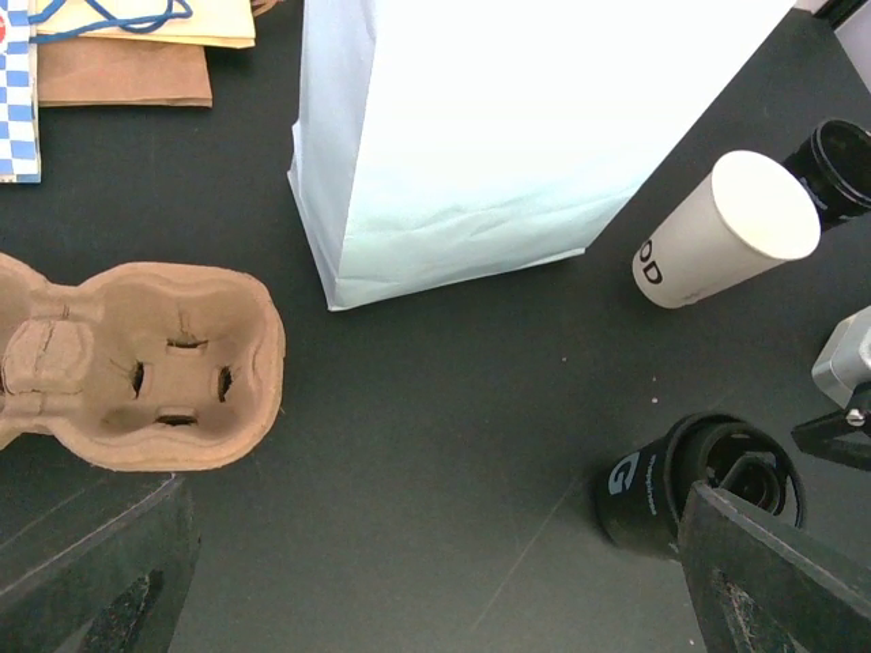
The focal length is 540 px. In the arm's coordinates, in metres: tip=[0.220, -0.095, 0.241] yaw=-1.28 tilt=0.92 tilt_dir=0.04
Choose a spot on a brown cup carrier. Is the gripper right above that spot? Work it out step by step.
Brown cup carrier: pixel (150, 366)
Spot straight below the gripper: (315, 553)
Offset right in the picture ≈ -0.102 m
Offset up in the picture ≈ 0.095 m
Picture right, in the arm's axes = (cos(yaw), sin(yaw)) = (cos(-1.28), sin(-1.28)) = (0.287, -0.958)
Picture up, in the arm's axes = (-sin(yaw), cos(yaw)) = (0.958, 0.287)
Move = offset right × picture right + offset up × picture up = -0.102 × (0.287, -0.958) + 0.095 × (0.958, 0.287) = (0.062, 0.125) m
Target = tip + move = (0.220, -0.095) + (0.062, 0.125) = (0.282, 0.030) m
Length of the move = √(0.062² + 0.125²) = 0.140 m
Lined up (within 0.02 m)? 0.140 ≥ 0.02, so no
